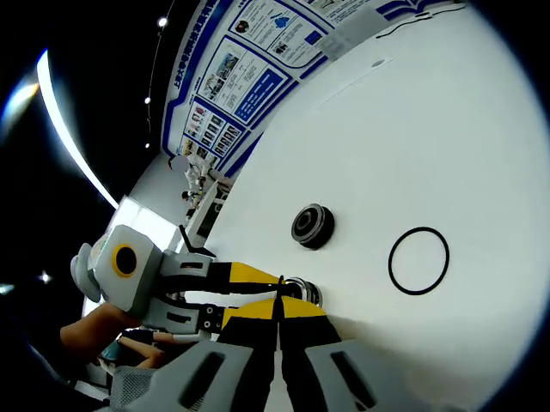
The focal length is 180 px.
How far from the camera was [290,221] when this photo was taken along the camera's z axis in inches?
9.19

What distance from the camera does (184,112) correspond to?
252.5cm

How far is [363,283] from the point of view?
4.32 inches

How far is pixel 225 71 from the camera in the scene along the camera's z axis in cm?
179.1

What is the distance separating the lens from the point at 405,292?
0.267ft

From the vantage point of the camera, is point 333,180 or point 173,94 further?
point 173,94

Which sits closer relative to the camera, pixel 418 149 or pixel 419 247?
pixel 419 247

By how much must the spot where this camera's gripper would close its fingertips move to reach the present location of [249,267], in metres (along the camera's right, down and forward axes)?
(-0.028, -0.015, 0.022)

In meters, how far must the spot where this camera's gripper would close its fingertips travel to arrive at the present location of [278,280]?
0.02

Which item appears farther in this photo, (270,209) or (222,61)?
(222,61)

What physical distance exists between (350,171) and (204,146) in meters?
3.64

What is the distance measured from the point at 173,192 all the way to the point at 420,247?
441.0 centimetres

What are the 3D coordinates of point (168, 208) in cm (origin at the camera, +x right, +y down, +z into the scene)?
(-246.9, -9.8, 355.8)

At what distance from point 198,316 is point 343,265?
0.12 m

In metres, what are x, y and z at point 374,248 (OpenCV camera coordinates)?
(0.070, 0.026, 0.118)

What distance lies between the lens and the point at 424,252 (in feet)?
0.27

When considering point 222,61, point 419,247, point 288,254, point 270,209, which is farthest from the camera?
point 222,61

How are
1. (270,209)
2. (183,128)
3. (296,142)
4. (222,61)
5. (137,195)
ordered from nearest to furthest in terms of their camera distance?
(270,209), (296,142), (222,61), (183,128), (137,195)

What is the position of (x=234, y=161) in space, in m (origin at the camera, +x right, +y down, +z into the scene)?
(-0.878, -1.006, 3.424)

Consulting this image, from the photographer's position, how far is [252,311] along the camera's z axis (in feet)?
0.28

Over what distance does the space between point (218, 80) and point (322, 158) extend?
2.59 metres

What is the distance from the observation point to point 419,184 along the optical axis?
0.347 ft

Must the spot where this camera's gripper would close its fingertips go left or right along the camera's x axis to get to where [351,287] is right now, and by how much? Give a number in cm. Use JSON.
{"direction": "right", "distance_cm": 4.9}

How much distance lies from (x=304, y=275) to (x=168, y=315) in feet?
0.42

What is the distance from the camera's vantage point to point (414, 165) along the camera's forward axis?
116 millimetres

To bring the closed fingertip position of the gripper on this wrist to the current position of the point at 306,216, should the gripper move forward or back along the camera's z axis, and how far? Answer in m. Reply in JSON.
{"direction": "forward", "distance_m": 0.050}

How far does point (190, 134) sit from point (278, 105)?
1895mm
